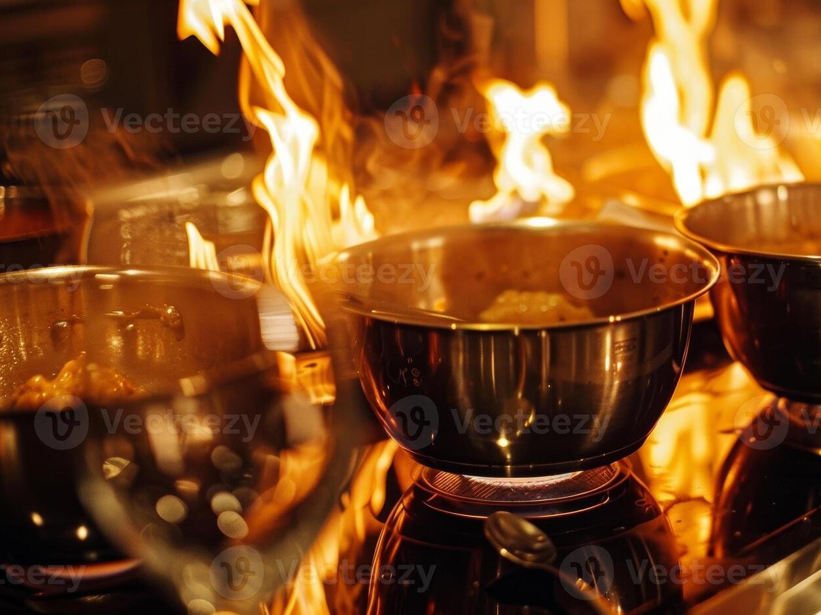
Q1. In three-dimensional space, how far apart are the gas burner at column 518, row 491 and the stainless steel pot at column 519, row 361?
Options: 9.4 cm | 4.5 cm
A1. 9.4 cm

